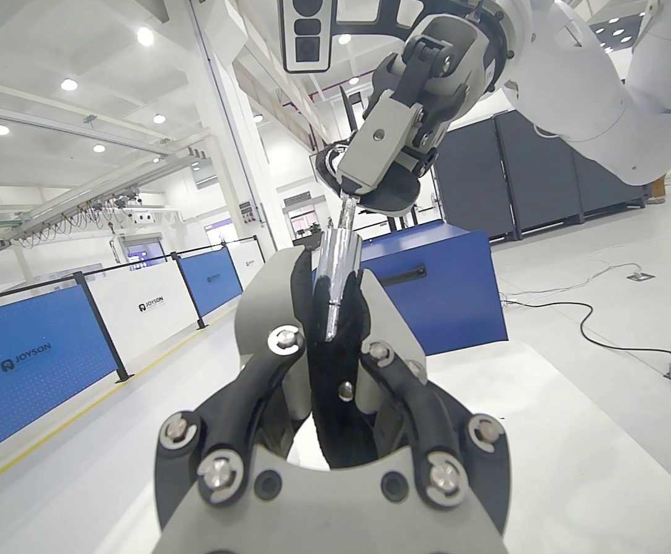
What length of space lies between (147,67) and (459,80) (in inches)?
230.29

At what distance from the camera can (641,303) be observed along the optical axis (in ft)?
5.321

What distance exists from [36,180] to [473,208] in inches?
305.24

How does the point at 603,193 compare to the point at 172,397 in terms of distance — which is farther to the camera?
the point at 603,193

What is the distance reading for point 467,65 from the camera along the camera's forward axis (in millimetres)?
160

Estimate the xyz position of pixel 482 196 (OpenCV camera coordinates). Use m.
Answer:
(1.938, -1.065, 3.886)

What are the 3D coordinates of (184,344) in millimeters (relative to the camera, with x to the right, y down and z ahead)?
(-1981, 878, 3849)

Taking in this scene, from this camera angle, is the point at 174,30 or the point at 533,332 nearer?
the point at 533,332

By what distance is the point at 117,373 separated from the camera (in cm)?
306.1

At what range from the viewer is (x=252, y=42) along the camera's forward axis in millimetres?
4587

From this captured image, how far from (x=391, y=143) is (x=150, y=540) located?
46.1cm

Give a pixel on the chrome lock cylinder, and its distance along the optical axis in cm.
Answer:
[334,279], 12.1 cm

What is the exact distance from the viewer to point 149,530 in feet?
1.052

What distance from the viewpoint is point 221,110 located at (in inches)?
187.88

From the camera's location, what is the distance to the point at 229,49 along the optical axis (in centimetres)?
432.7

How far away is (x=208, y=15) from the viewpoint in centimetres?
398.3

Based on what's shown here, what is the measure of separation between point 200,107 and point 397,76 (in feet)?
18.628

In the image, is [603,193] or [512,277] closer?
[512,277]

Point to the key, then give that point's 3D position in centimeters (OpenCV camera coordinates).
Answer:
(347, 208), at (0.6, -3.3, 14.3)
